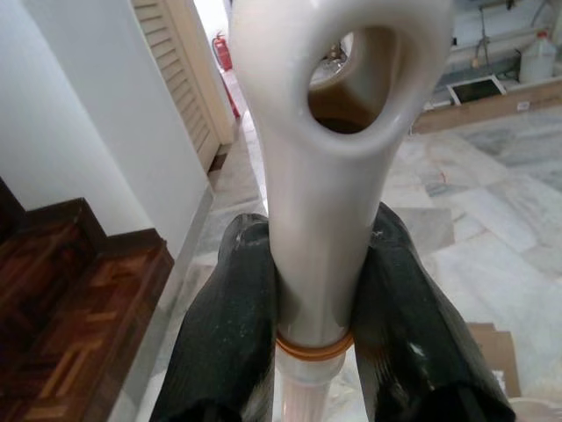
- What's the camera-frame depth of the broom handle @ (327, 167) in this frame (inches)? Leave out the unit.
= 2.3
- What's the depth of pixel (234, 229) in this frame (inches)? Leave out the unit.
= 3.4
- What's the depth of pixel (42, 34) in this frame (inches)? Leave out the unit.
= 35.1
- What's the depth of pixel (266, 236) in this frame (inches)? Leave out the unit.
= 3.1
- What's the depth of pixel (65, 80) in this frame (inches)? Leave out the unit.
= 37.1
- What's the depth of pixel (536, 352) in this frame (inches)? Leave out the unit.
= 32.9
